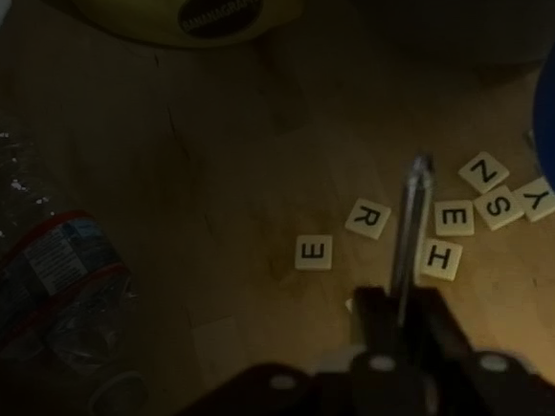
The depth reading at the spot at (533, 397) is 11.4 cm.
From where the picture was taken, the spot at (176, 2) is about 41.4 cm away.
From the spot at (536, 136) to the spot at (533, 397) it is 13.1 cm.
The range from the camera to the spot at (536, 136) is 22.6 cm.
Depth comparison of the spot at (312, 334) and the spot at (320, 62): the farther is the spot at (320, 62).
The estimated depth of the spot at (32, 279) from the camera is 32.8 cm.
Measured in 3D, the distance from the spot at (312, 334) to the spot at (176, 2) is 20.8 cm.
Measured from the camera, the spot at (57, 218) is 34.0 cm away.
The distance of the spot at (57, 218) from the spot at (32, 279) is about 3.2 cm.
